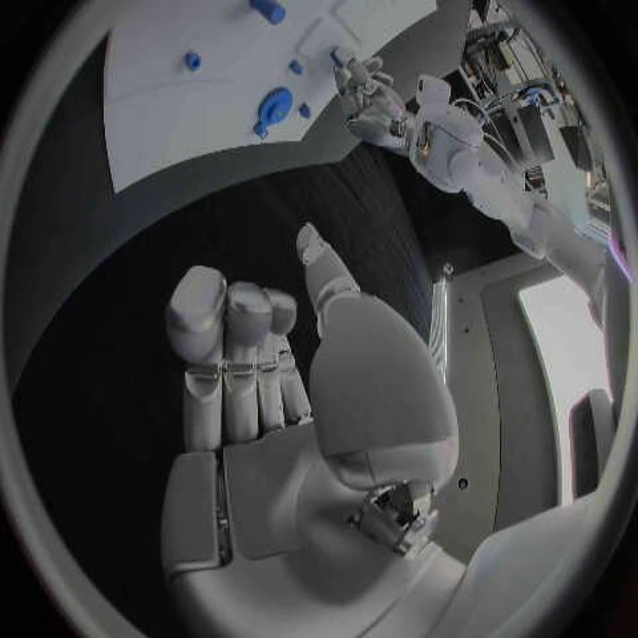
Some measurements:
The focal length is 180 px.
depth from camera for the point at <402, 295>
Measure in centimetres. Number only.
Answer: 157.5
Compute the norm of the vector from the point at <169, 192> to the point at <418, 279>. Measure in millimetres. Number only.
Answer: 2403
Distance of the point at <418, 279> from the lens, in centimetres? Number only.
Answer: 203.0
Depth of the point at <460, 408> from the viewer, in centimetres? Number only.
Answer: 118.6
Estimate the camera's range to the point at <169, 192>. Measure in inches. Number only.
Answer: 7.9
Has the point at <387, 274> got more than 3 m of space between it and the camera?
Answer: nope
